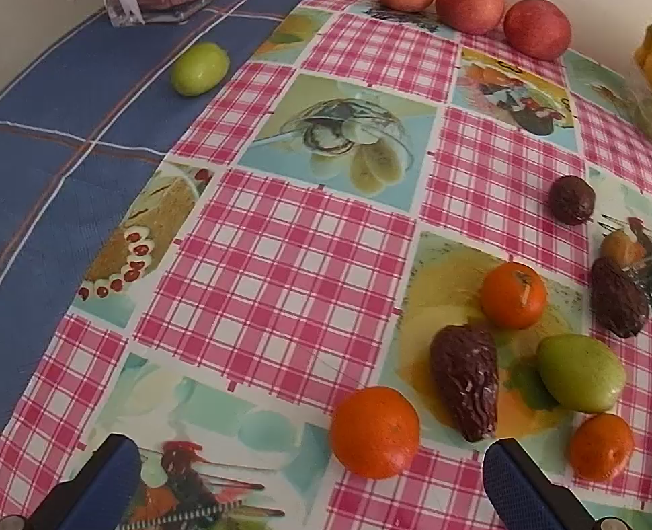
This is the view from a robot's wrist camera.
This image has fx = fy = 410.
| the spot at (x=527, y=280) distance from viewpoint | 0.190 m |
| the spot at (x=507, y=239) distance from lens | 0.240 m |
| farther one between the spot at (x=351, y=10) and the spot at (x=646, y=169) | the spot at (x=351, y=10) |
| the spot at (x=164, y=135) or the spot at (x=156, y=291) farther away | the spot at (x=164, y=135) |
| measured depth of the spot at (x=235, y=433) | 0.174 m |
